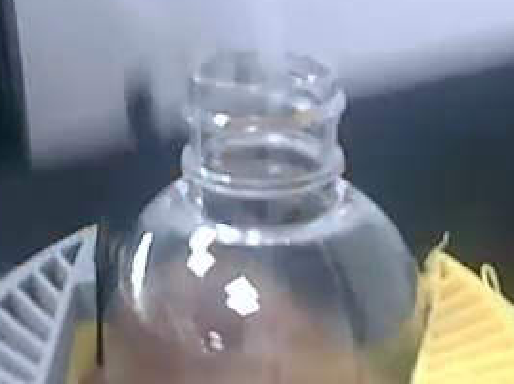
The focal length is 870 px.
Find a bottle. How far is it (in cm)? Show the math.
Location: (266, 314)
Opposite edges: (107, 309), (425, 309)
Size in the image = 425 - 107 = 318 px
True size: about 4.2 cm
Distance from the camera = focal length * true size / size in the image = 870 * 4.2 / 318 = 11.5 cm
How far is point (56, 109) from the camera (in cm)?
182.5
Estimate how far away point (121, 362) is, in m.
0.12
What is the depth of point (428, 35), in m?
1.11
